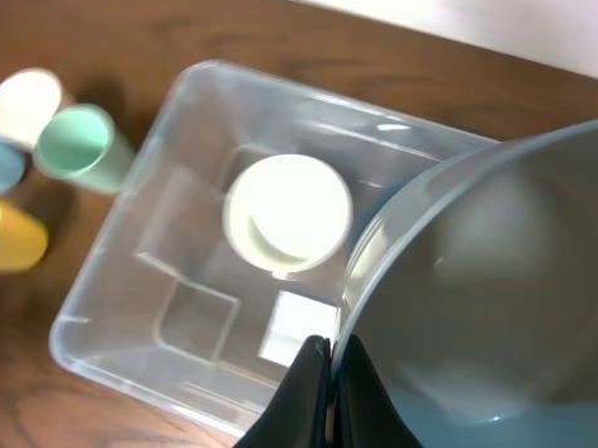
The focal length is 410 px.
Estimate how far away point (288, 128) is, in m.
0.39
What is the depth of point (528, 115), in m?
0.48
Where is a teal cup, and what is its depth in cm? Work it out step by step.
Pixel: (82, 152)
Edges: (73, 184), (100, 108)
Span in pixels = √((100 − 73)² + (184 − 108)²) = 81 px
Physical span ≈ 8.2 cm
Depth = focal length × physical span / span in pixels = 410 × 8.2 / 81 = 41.5 cm
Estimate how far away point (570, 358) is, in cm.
14.7
